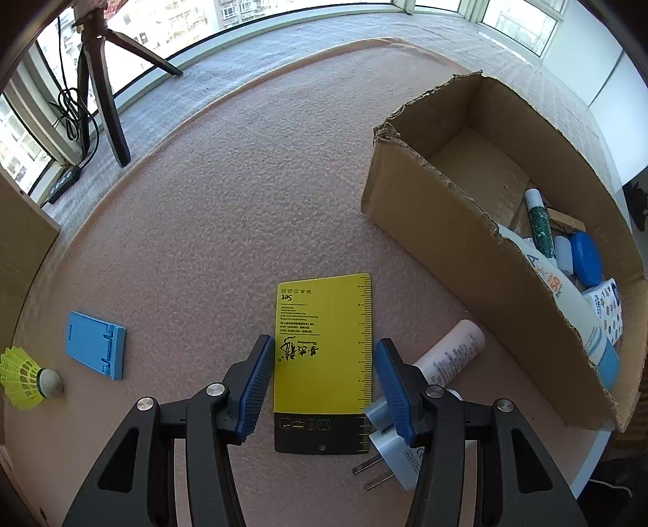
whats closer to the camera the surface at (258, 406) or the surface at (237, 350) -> The surface at (258, 406)
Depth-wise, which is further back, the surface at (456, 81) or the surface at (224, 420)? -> The surface at (456, 81)
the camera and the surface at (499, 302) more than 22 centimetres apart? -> No
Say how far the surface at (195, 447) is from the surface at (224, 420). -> Approx. 1.7 centimetres
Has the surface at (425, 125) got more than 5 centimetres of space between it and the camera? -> Yes
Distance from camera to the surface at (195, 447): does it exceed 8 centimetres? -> No
